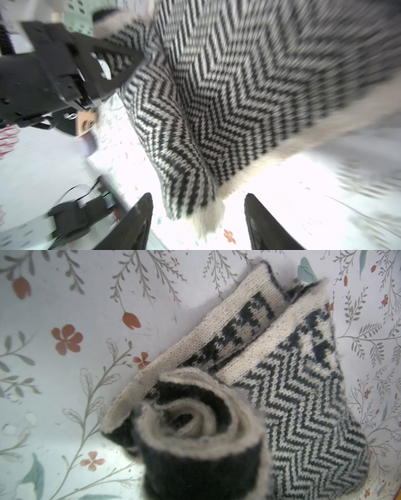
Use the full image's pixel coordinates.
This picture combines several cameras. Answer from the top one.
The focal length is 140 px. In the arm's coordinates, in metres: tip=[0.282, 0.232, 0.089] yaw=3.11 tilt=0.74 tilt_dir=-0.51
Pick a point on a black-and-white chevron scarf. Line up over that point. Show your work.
Black-and-white chevron scarf: at (228, 86)
Where the gripper would land: (240, 167)
Error right in the image ~ -0.015 m
Error up in the image ~ 0.078 m
Image right, in the arm's axes = (cos(yaw), sin(yaw)) = (cos(3.11), sin(3.11)) = (-1.000, 0.032)
Image up, in the arm's axes = (-sin(yaw), cos(yaw)) = (-0.032, -1.000)
Move = error right * image right + error up * image up = -0.015 * (-1.000, 0.032) + 0.078 * (-0.032, -1.000) = (0.013, -0.078) m
New position = tip + move = (0.282, 0.232) + (0.013, -0.078) = (0.295, 0.154) m
Distance to move = sqrt(0.013**2 + (-0.078)**2) = 0.079 m
Lined up before the move (within 0.02 m)? 0.079 >= 0.02, so no
